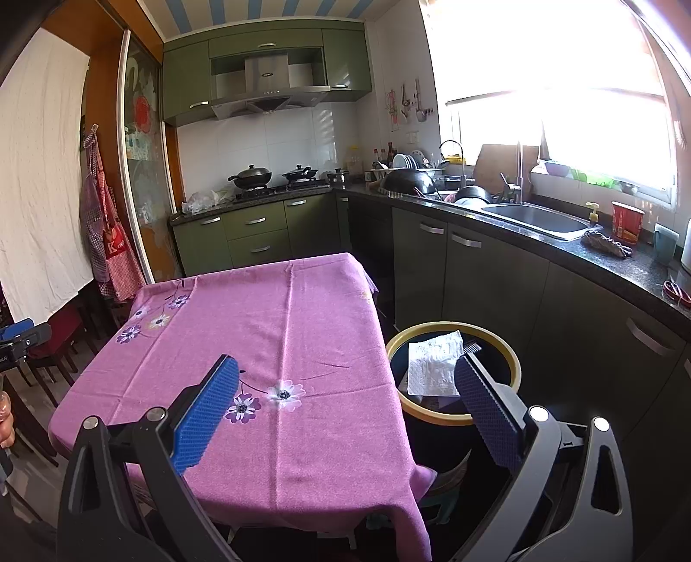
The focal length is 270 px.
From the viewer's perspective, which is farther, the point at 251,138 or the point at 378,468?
the point at 251,138

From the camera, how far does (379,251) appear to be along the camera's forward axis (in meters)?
1.428

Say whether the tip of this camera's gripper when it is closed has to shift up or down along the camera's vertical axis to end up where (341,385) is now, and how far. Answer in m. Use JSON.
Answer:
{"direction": "down", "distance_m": 0.086}

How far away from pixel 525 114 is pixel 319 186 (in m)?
1.527

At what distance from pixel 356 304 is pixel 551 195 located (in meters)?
1.035

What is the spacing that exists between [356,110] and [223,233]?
5.591 feet

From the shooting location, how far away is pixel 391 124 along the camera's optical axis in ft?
6.137

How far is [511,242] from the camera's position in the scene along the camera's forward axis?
583 mm

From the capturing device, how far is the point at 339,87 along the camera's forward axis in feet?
5.730

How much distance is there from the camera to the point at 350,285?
55.1cm

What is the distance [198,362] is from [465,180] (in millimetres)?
1352

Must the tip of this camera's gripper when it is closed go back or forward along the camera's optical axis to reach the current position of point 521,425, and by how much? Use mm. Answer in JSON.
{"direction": "back", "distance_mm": 70}

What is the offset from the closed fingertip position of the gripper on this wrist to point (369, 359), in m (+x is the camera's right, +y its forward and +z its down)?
(0.034, 0.222, 0.063)

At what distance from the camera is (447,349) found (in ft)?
1.301

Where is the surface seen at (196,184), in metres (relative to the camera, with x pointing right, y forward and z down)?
(-1.316, 2.016, -0.903)

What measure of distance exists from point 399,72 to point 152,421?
227.5cm

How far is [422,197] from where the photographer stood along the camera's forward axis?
1.053 m

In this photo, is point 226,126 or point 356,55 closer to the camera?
point 356,55

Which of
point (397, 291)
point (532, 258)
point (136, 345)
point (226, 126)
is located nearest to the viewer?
point (136, 345)

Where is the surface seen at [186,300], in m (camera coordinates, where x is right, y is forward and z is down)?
(-0.384, 0.577, 0.036)

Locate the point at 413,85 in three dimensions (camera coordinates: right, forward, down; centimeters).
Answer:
(50.2, 145.1, -141.1)

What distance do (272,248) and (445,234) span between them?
1.431 metres

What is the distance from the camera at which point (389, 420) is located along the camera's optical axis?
0.258 meters

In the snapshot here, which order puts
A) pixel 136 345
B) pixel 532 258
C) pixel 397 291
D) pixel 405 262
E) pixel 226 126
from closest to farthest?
pixel 136 345 < pixel 532 258 < pixel 405 262 < pixel 397 291 < pixel 226 126

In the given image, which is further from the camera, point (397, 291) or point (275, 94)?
point (275, 94)

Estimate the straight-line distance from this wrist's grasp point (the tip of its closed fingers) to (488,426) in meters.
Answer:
0.075

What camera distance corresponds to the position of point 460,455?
0.405 metres
